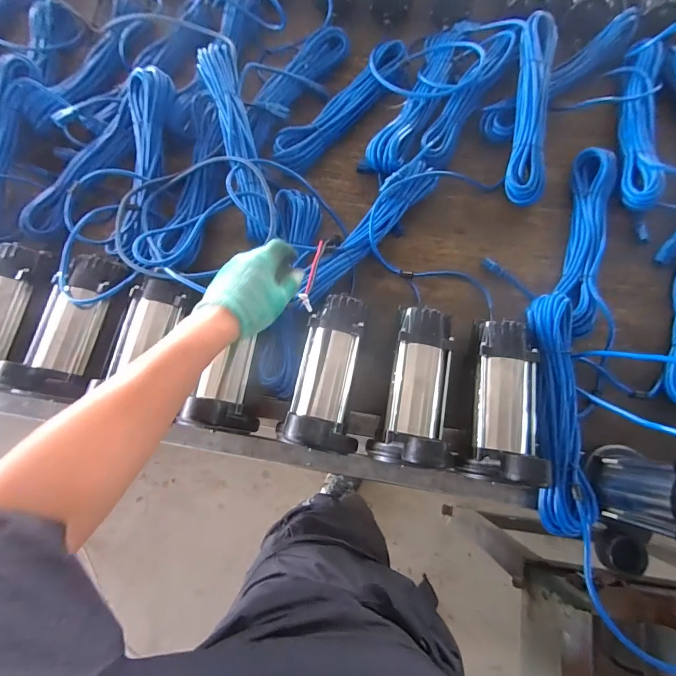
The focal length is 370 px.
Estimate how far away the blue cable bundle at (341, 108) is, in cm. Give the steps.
Endpoints: (281, 164), (402, 43)
Physical size ≈ 33.5 cm
Apparent size = √((402 − 281)² + (164 − 43)²) = 171 px
Distance = focal length × physical size / apparent size = 370 × 33.5 / 171 = 72.5 cm
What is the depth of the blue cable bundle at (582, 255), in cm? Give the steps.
Endpoints: (588, 147), (583, 336)
Physical size ≈ 32.9 cm
Apparent size = √((588 − 583)² + (336 − 147)²) = 189 px
Distance = focal length × physical size / apparent size = 370 × 32.9 / 189 = 64.4 cm
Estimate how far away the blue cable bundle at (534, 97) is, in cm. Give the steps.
Endpoints: (538, 11), (522, 205)
Physical size ≈ 35.8 cm
Apparent size = √((538 − 522)² + (205 − 11)²) = 195 px
Distance = focal length × physical size / apparent size = 370 × 35.8 / 195 = 67.9 cm
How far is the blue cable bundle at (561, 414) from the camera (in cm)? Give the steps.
Endpoints: (540, 296), (572, 537)
Physical size ≈ 36.5 cm
Apparent size = √((572 − 540)² + (537 − 296)²) = 243 px
Distance = focal length × physical size / apparent size = 370 × 36.5 / 243 = 55.6 cm
